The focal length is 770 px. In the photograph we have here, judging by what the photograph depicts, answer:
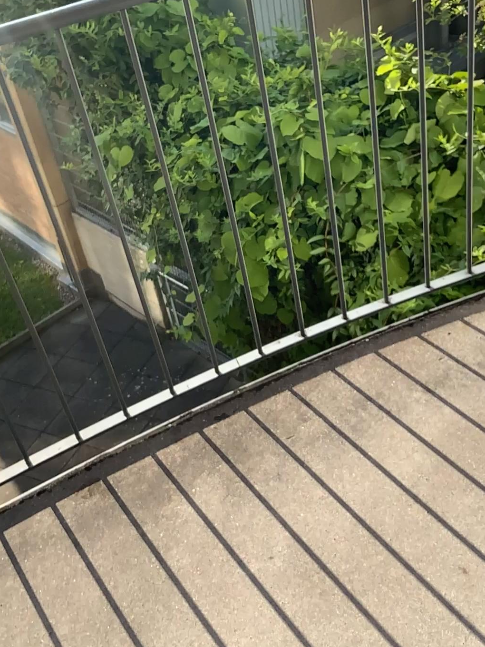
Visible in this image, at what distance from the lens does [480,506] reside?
162 centimetres

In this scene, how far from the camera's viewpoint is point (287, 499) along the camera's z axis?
1715 mm

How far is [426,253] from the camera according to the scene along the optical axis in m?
4.14

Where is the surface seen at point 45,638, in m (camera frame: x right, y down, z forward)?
(-0.39, 0.62, 1.55)

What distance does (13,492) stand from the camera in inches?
73.0

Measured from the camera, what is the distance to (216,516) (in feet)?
5.60

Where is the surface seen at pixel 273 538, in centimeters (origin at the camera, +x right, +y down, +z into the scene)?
(7, 45, 165)

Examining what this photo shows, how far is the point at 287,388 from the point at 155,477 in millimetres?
403

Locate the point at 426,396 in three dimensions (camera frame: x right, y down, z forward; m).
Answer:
(0.45, 0.17, 1.88)

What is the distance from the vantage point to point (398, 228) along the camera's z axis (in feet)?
13.8

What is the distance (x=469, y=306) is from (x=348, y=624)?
0.96m

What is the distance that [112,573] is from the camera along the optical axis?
1636 millimetres

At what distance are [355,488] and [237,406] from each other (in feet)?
1.29

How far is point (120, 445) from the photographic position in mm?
1928

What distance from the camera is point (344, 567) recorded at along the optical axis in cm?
157
